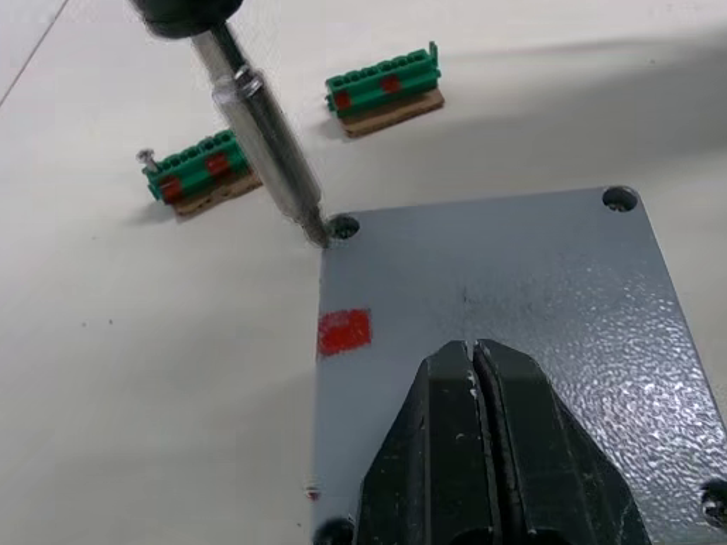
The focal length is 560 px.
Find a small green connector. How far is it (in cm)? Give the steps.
Position in the image: (364, 89)
Endpoints: (328, 102), (436, 64)
Span in the image = sqrt((436 - 328)**2 + (102 - 64)**2) = 114 px
Actual span ~ 4.3 cm
Distance = focal length * actual span / span in the image = 560 * 4.3 / 114 = 21.1 cm
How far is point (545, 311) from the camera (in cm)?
10.7
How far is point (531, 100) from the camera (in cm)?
21.4
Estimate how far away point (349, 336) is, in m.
0.106
